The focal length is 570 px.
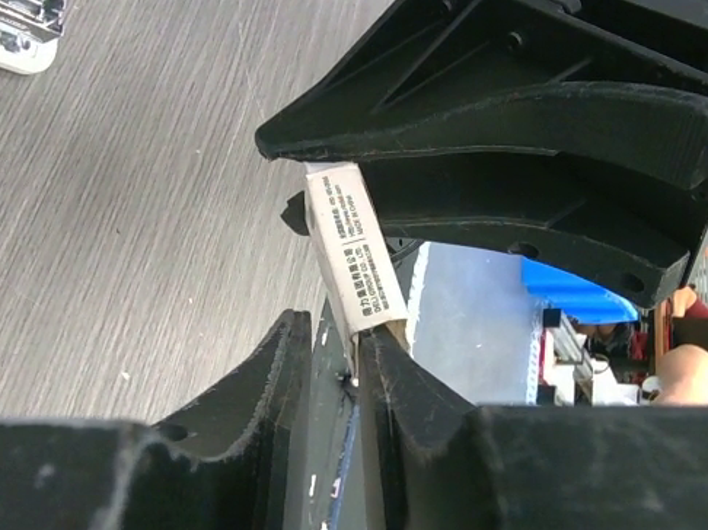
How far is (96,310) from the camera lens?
24.1 centimetres

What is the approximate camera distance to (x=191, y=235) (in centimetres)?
28.6

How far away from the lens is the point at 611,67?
14.0 cm

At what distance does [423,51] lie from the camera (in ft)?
0.54

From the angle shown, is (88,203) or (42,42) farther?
(88,203)

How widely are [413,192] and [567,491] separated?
0.524 feet

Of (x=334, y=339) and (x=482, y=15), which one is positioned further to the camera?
(x=334, y=339)

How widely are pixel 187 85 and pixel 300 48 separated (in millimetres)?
109

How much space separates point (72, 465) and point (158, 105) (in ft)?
0.87

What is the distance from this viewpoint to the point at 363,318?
0.448ft

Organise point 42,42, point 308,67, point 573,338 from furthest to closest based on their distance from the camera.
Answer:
point 573,338 → point 308,67 → point 42,42

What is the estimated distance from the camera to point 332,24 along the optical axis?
1.326 ft

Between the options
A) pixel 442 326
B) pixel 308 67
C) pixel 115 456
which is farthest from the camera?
pixel 442 326

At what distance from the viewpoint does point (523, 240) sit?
17.9 centimetres

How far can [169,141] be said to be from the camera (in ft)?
0.91

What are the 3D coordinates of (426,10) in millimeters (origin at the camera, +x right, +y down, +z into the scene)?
(23, -80, 177)

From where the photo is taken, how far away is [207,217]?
296 mm

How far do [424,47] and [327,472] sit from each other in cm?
28.7

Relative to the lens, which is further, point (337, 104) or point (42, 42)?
point (42, 42)

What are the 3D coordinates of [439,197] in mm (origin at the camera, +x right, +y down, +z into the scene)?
(27, -22, 185)

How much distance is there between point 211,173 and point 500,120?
0.625ft

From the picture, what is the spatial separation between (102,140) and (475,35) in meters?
0.17

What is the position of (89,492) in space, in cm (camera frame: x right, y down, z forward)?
(-1.5, 1.3, 3.1)
